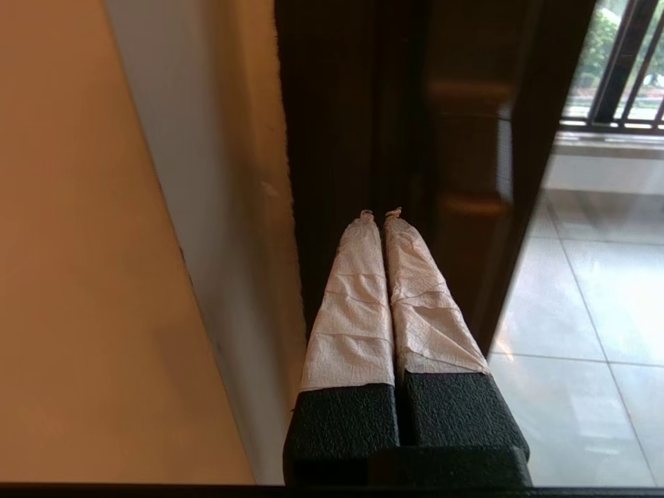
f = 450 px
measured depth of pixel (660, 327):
142 centimeters
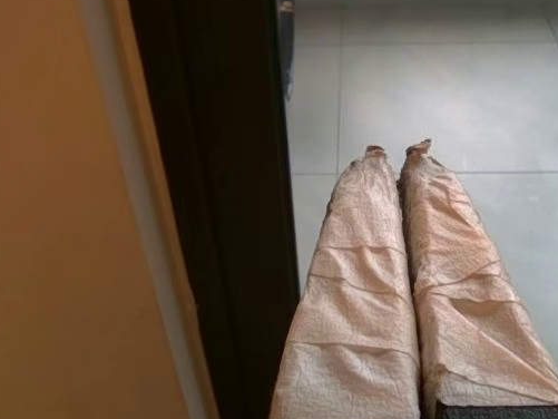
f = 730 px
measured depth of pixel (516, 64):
185 centimeters
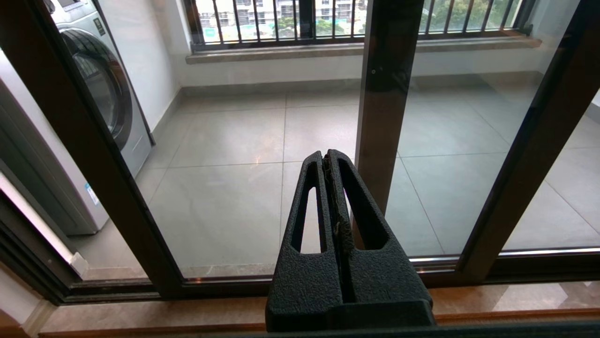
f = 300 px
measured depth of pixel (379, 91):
53 centimeters
